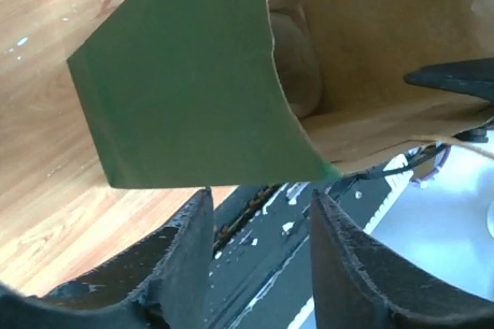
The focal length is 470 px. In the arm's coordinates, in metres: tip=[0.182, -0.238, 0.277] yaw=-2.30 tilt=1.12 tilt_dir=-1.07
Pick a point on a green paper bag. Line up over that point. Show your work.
Green paper bag: at (195, 126)
Where the gripper would land: (72, 197)
Error right in the image ≈ 0.015 m
Error up in the image ≈ 0.035 m
Image right, in the arm's axes = (cos(yaw), sin(yaw)) = (cos(-2.30), sin(-2.30)) = (-0.666, -0.746)
Image up, in the arm's axes = (-sin(yaw), cos(yaw)) = (0.746, -0.666)
Move = error right × image right + error up × image up = 0.015 × (-0.666, -0.746) + 0.035 × (0.746, -0.666) = (0.016, -0.035) m
Goal = tip + move = (0.182, -0.238) + (0.016, -0.035) = (0.198, -0.273) m
Distance to move = √(0.016² + (-0.035)²) = 0.038 m
Lined up to begin with (within 0.02 m)? 0.038 ≥ 0.02, so no
